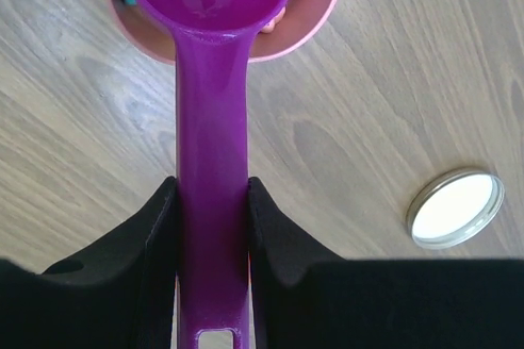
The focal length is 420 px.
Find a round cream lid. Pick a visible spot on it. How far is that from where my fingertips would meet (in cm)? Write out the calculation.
Where the fingertips would meet: pixel (213, 185), depth ≈ 14.9 cm
Round cream lid: pixel (457, 208), depth ≈ 35.8 cm
Ahead = object depth − fingertip depth = 35.8 − 14.9 = 20.9 cm
Right of the fingertips ≈ 20.1 cm
Down from the fingertips ≈ 4.8 cm
Distance = √(ahead² + right² + down²) = √(20.9² + 20.1² + 4.8²) = 29.4 cm
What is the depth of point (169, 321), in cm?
10.6
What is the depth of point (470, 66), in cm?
28.4
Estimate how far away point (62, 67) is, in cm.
21.9
